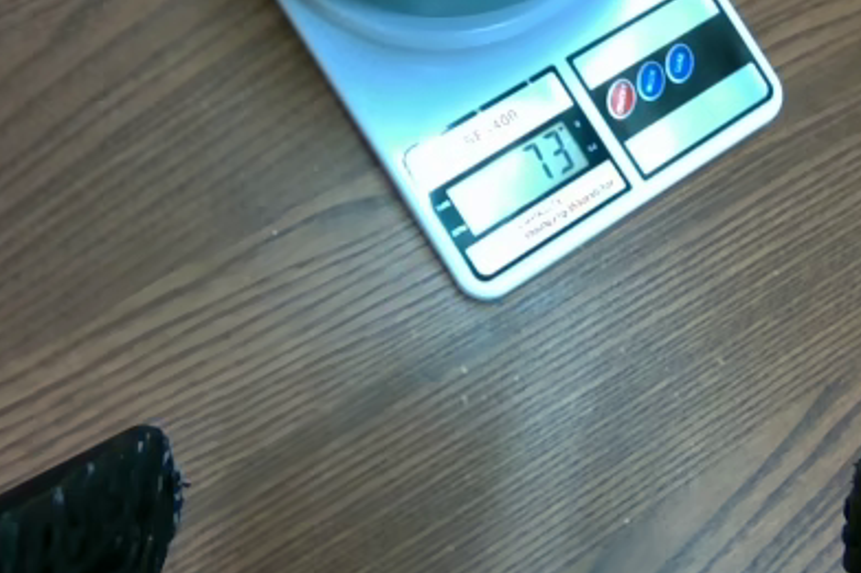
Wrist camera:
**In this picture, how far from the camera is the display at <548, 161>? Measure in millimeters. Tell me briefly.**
Roughly 266 mm.

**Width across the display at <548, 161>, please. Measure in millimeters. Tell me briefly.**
Best guess: 19 mm.

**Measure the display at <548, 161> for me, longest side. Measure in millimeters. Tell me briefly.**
Maybe 50 mm.

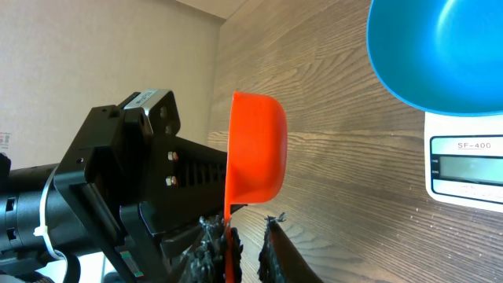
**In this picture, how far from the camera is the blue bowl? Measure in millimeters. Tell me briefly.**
Roughly 226 mm.

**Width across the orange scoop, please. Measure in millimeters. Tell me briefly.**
Best guess: 30 mm.

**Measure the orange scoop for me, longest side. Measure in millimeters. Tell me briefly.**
Maybe 56 mm.

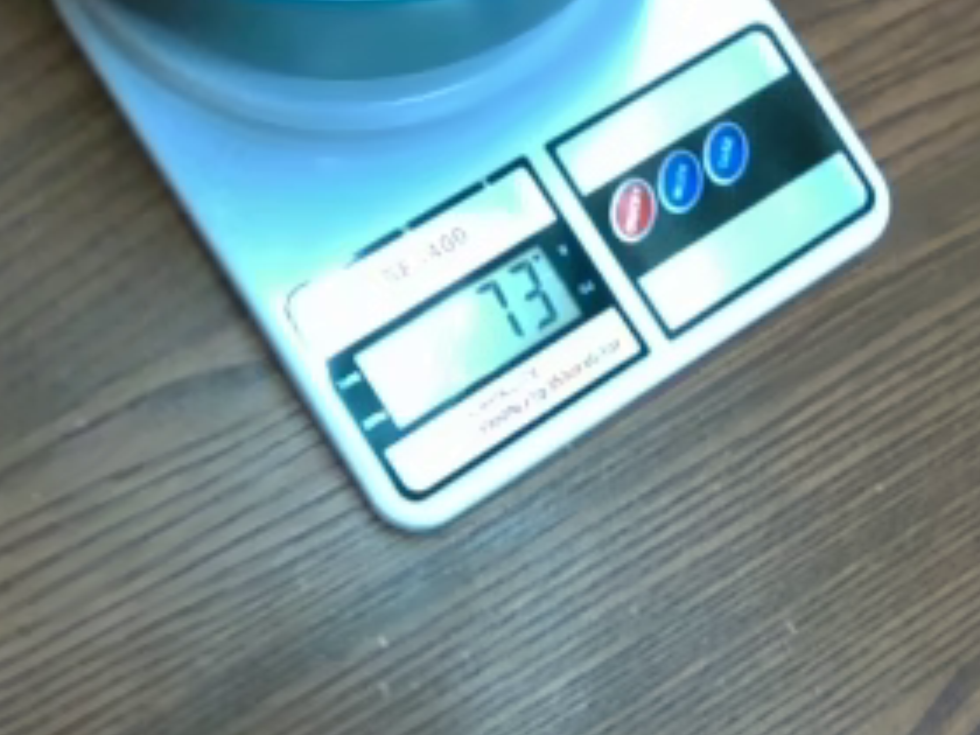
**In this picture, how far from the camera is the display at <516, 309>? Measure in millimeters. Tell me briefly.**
Roughly 266 mm.

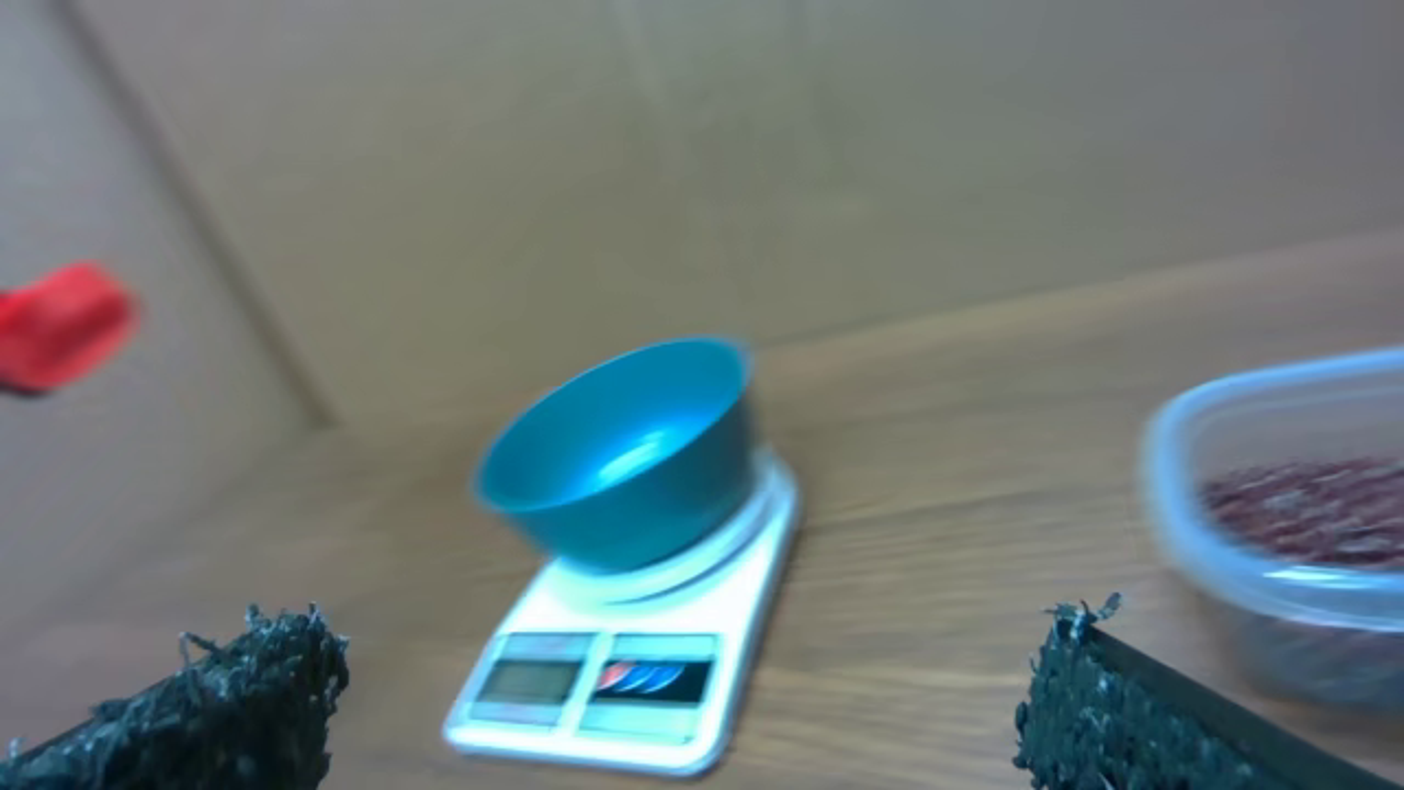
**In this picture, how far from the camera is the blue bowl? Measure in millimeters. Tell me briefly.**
Roughly 331 mm.

